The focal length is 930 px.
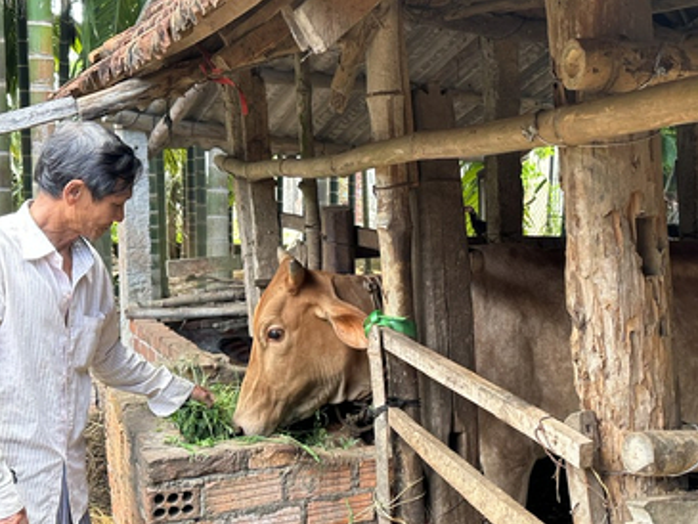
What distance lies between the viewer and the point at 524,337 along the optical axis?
413 cm

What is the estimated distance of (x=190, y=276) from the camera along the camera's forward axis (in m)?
10.2

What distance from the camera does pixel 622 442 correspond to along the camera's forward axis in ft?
7.47

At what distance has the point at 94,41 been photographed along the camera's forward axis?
39.5 ft

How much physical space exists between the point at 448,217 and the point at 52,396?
1.55 meters

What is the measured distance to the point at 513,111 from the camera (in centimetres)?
525

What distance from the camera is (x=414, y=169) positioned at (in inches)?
137

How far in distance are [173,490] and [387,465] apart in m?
0.79

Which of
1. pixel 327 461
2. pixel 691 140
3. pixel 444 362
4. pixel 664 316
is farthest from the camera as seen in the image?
pixel 691 140

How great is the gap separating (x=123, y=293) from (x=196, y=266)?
3347 mm

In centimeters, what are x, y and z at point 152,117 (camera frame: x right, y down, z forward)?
(-136, -99, 659)

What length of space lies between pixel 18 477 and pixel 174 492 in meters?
0.59

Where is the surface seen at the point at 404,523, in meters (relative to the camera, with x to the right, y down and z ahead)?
(0.21, 0.99, 3.46)

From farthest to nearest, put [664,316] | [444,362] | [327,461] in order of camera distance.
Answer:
1. [327,461]
2. [444,362]
3. [664,316]

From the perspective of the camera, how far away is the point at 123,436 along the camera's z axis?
158 inches

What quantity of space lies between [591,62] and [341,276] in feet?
7.07

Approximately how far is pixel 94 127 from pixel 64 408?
92cm

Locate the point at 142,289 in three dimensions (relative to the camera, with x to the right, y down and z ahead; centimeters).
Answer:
(-142, 20, 651)

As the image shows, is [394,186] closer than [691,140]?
Yes

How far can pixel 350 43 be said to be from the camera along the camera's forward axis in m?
3.54

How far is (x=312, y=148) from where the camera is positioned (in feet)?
15.1

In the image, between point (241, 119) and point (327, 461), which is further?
point (241, 119)

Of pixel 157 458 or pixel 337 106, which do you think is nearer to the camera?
pixel 157 458
